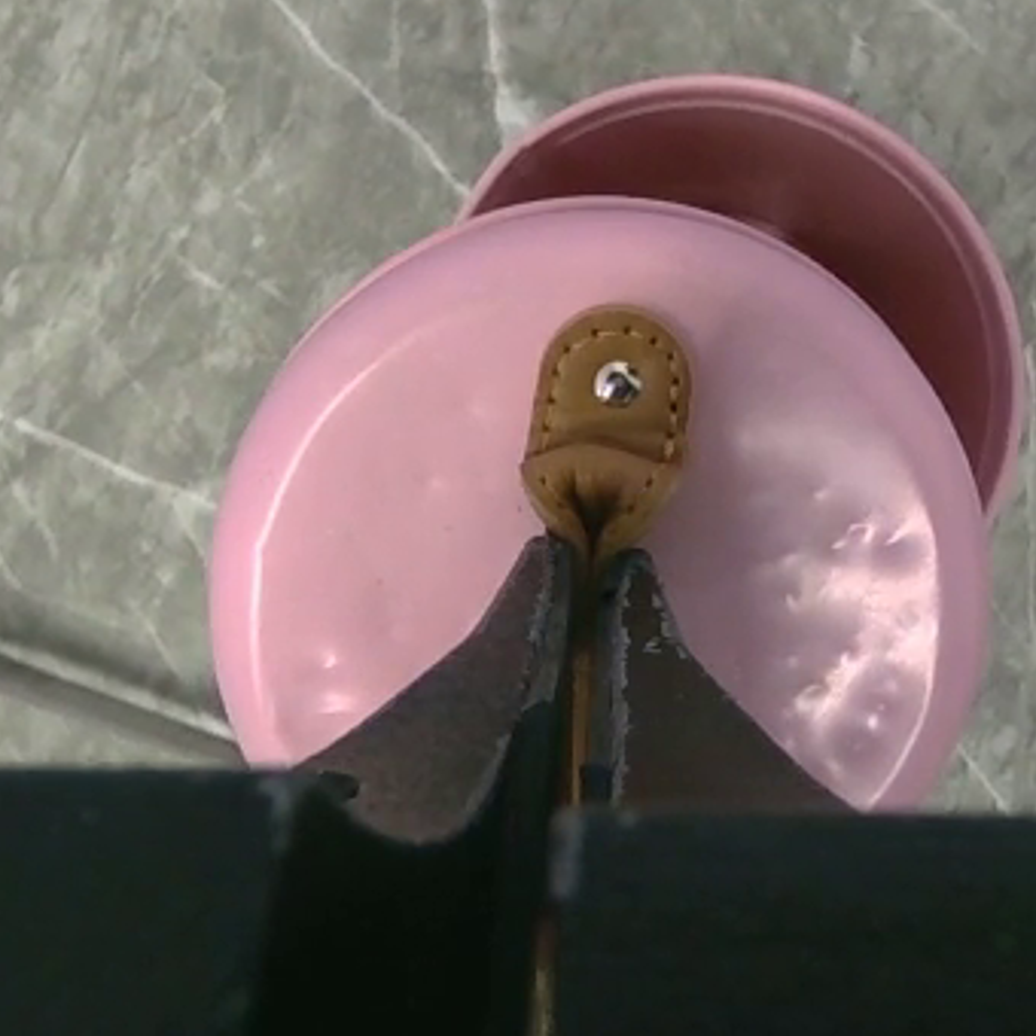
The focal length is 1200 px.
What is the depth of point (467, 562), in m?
0.152
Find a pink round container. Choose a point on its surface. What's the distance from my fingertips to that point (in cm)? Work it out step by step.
Where the fingertips would meet: at (600, 570), depth ≈ 14.9 cm
Pink round container: at (769, 153), depth ≈ 21.7 cm
Forward = object depth - fingertip depth = 21.7 - 14.9 = 6.8 cm
Right of the fingertips ≈ 2.8 cm
Down from the fingertips ≈ -6.7 cm
Distance = √(forward² + right² + down²) = √(6.8² + 2.8² + (-6.7)²) = 9.9 cm
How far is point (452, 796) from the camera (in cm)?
7.3
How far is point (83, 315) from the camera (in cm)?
36.4
